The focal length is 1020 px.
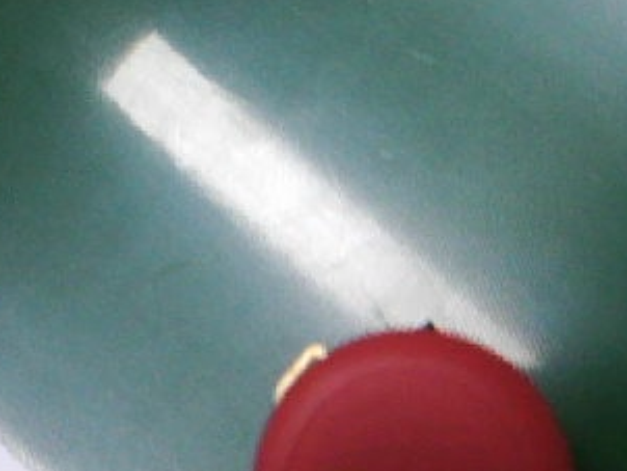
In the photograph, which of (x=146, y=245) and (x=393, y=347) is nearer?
(x=393, y=347)

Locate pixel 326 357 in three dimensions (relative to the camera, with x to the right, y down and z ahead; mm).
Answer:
(2, 17, 138)

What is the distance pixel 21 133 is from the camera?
214mm

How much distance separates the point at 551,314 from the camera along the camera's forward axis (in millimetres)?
189

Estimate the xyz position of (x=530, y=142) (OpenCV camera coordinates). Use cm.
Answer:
(4.1, -1.8, 19.5)

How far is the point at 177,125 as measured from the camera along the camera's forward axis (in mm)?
208

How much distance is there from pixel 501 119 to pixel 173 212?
0.067 m

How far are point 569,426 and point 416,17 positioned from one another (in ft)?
0.276

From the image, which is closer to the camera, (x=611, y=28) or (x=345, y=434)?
(x=345, y=434)

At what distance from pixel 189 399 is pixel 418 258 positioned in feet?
0.171

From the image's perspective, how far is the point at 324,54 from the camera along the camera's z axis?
205 mm

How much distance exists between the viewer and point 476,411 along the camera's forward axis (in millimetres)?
130

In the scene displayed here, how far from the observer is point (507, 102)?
19.7 centimetres

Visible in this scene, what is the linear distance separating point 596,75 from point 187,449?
0.106 meters

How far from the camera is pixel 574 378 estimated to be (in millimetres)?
186

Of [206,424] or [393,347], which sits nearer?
[393,347]

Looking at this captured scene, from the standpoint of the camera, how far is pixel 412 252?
19.6cm

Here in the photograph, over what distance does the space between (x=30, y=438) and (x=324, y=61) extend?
95 mm

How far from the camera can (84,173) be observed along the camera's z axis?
210 millimetres

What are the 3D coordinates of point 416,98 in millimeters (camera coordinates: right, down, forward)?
(20, -27, 200)

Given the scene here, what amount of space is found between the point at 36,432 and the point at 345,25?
0.331 feet
